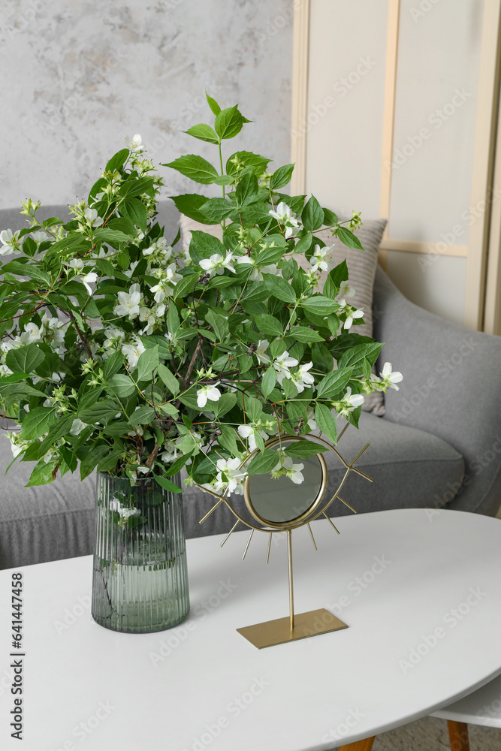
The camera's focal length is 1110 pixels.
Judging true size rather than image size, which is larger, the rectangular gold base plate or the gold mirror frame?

gold mirror frame

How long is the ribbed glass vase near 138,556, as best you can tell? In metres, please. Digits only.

0.20

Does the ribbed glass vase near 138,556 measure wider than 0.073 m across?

Yes.

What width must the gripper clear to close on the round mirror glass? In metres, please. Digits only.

0.11

